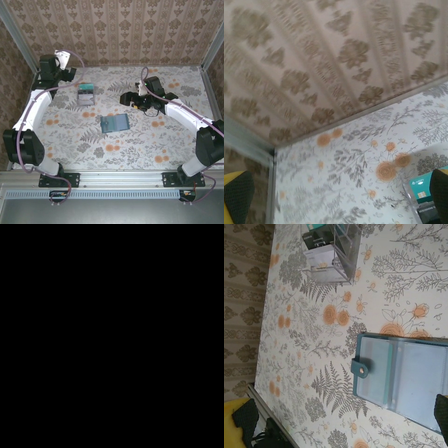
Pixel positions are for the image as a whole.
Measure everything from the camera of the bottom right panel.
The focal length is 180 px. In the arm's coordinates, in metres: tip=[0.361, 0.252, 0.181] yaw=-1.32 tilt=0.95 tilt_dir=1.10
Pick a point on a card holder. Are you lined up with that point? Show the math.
Card holder: at (405, 378)
Going straight down, the gripper lands at: (447, 378)
Gap right in the picture ≈ -0.049 m
Gap up in the picture ≈ -0.003 m
Picture right, in the arm's axes = (cos(yaw), sin(yaw)) = (cos(-1.32), sin(-1.32)) = (0.248, -0.969)
Picture up, in the arm's axes = (-sin(yaw), cos(yaw)) = (0.969, 0.248)
Move = gap right × picture right + gap up × picture up = -0.049 × (0.248, -0.969) + (-0.003) × (0.969, 0.248) = (-0.015, 0.047) m
Target = tip + move = (0.361, 0.252) + (-0.015, 0.047) = (0.346, 0.299) m
Distance to move = √((-0.015)² + 0.047²) = 0.049 m
Lined up (within 0.02 m)? 0.049 ≥ 0.02, so no
